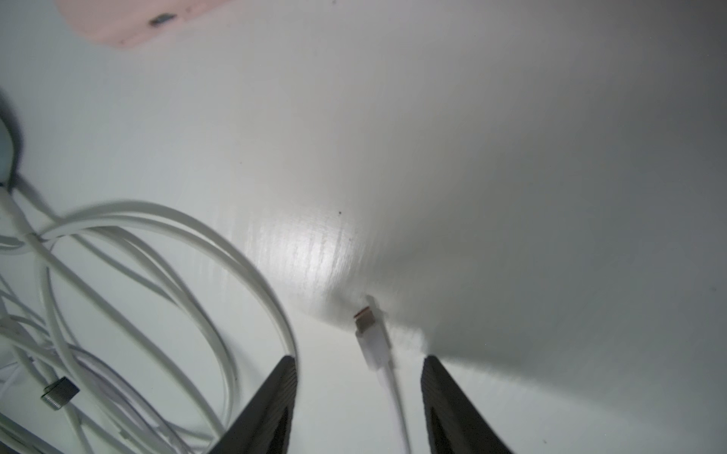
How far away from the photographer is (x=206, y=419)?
15.3 cm

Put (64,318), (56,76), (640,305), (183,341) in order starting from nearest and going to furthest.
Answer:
(640,305) → (56,76) → (183,341) → (64,318)

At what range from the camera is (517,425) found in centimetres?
10.2

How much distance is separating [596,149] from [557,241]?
2.6 centimetres

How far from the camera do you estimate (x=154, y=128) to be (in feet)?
0.340

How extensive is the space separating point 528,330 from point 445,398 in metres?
0.041

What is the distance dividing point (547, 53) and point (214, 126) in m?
0.108

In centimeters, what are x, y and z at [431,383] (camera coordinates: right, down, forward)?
(2.4, 4.9, 8.3)

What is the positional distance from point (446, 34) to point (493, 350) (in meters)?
0.100

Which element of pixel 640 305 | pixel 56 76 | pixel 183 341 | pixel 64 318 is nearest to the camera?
pixel 640 305

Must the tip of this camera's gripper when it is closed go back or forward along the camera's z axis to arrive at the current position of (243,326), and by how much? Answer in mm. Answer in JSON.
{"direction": "forward", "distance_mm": 30}

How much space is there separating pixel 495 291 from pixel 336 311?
0.062m

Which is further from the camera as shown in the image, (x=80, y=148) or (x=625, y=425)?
(x=80, y=148)

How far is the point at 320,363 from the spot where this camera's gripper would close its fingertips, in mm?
32

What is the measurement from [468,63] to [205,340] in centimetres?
16.3

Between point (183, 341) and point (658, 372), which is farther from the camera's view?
point (183, 341)

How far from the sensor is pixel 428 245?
9.0 cm

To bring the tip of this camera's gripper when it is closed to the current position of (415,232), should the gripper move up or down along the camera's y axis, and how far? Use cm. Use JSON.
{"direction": "up", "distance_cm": 4.8}

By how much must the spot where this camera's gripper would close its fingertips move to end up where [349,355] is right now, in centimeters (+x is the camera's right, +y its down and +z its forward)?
(-0.4, 0.5, 1.9)

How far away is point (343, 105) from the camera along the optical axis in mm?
83

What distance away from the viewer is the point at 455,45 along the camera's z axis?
71mm

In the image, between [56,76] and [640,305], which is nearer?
[640,305]

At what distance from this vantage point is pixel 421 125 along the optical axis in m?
0.079

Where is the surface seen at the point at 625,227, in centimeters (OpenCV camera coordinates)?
(7.8, 0.1, 7.4)

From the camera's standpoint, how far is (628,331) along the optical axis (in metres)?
0.082

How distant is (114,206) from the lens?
12.4cm

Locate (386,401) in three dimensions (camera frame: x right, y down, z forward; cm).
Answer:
(1.3, 7.6, 11.6)
